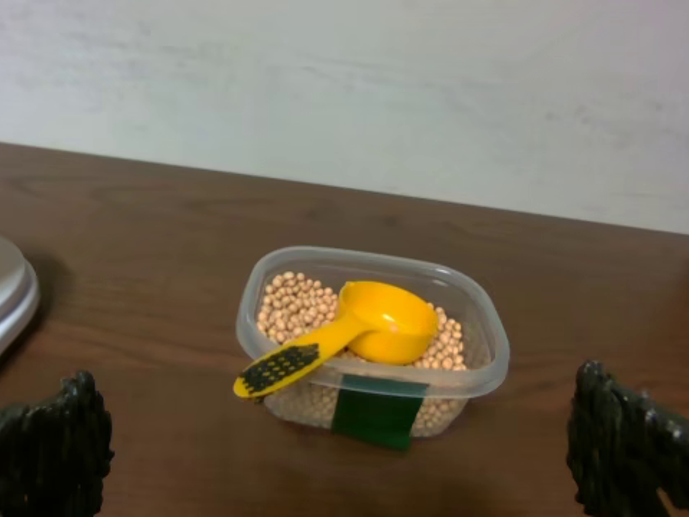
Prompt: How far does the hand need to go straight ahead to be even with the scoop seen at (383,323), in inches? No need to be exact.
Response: 7 inches

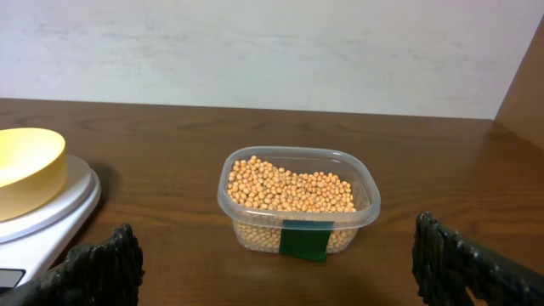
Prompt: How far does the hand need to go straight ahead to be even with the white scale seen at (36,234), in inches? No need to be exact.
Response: 5 inches

